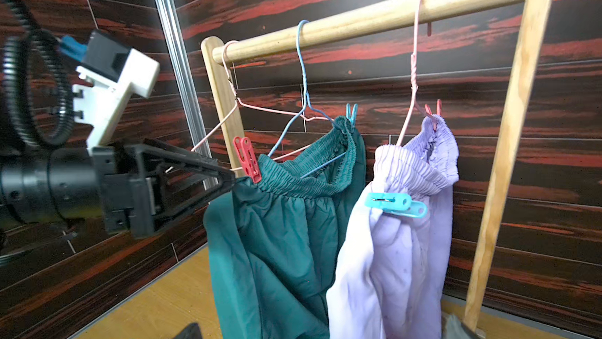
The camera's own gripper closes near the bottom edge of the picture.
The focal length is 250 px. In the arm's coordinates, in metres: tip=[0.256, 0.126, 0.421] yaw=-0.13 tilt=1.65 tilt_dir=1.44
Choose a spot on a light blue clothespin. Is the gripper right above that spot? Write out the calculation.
Light blue clothespin: at (395, 203)
Going straight down, the gripper lands: below the picture
Error right in the picture: about 0.061 m
Error up in the picture: about 0.112 m
Picture right, in the arm's axes = (cos(yaw), sin(yaw)) = (cos(-0.13), sin(-0.13)) = (0.992, -0.130)
Picture up, in the arm's axes = (-sin(yaw), cos(yaw)) = (0.130, 0.992)
Move = error right * picture right + error up * picture up = 0.061 * (0.992, -0.130) + 0.112 * (0.130, 0.992) = (0.075, 0.103) m
Target = tip + move = (0.256, 0.126) + (0.075, 0.103) = (0.331, 0.229) m
Distance to move = sqrt(0.075^2 + 0.103^2) = 0.127 m
Lined up (within 0.02 m)? 0.127 >= 0.02, so no
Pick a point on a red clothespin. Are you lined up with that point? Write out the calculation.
Red clothespin: at (243, 143)
Going straight down, the gripper lands: below the picture
Error right in the picture: about -0.088 m
Error up in the picture: about 0.220 m
Picture right, in the arm's axes = (cos(yaw), sin(yaw)) = (cos(-0.13), sin(-0.13)) = (0.992, -0.130)
Picture up, in the arm's axes = (-sin(yaw), cos(yaw)) = (0.130, 0.992)
Move = error right * picture right + error up * picture up = -0.088 * (0.992, -0.130) + 0.220 * (0.130, 0.992) = (-0.059, 0.230) m
Target = tip + move = (0.256, 0.126) + (-0.059, 0.230) = (0.197, 0.356) m
Distance to move = sqrt((-0.059)^2 + 0.230^2) = 0.237 m
Lined up (within 0.02 m)? 0.237 >= 0.02, so no
